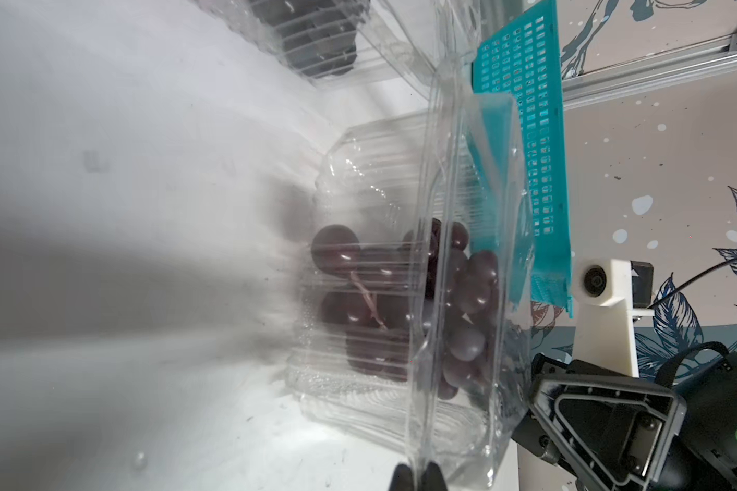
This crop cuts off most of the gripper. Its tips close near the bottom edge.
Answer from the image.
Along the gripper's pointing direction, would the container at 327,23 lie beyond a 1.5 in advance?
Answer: Yes
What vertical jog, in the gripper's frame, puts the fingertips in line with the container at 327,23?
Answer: Move 4.2 in up.
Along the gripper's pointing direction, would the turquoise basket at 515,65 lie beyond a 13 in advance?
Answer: Yes
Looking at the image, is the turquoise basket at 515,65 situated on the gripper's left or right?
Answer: Going by the photo, right.
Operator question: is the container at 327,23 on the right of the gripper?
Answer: No
